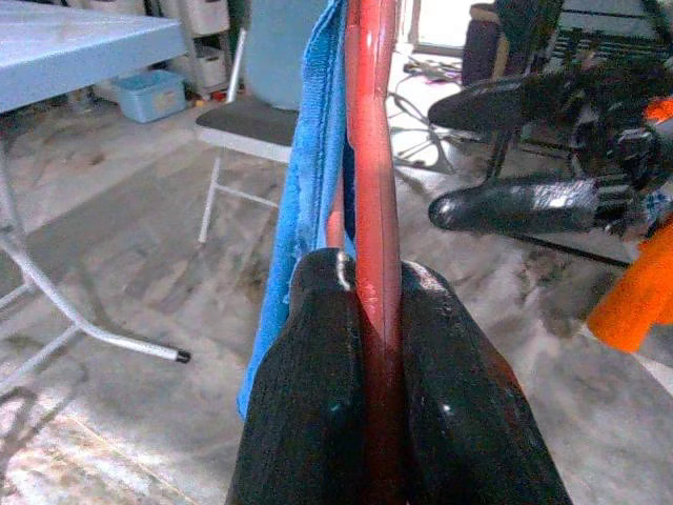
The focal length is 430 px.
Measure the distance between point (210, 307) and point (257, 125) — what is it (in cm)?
47.9

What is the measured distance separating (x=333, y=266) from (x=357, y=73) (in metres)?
0.055

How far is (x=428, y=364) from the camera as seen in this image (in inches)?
2.40

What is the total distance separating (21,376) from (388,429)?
1.122 meters

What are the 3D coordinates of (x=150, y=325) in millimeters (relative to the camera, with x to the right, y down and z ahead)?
(-471, 184, 1056)

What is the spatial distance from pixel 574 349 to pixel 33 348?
49.80 inches

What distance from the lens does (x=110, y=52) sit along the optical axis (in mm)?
536

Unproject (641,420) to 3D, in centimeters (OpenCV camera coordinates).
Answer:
(61.5, 34.7, 87.7)

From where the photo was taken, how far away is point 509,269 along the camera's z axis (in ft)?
4.033

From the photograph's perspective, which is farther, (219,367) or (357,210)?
(219,367)

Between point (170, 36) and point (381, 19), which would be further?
point (170, 36)

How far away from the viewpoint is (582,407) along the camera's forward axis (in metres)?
0.889

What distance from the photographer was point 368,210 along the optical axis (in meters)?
0.085

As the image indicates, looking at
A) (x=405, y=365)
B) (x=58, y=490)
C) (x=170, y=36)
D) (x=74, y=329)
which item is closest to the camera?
(x=405, y=365)

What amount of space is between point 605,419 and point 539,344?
19.9cm

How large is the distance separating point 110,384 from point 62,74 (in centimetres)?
68.9

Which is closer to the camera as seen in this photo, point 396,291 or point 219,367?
point 396,291

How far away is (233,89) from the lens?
1252 millimetres

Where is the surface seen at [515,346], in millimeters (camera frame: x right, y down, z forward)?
(409, 224, 1005)

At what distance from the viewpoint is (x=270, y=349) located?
67mm

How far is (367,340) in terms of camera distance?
72 mm

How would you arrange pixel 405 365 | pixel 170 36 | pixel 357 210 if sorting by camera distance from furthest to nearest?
1. pixel 170 36
2. pixel 357 210
3. pixel 405 365

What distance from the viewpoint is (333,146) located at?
134 mm
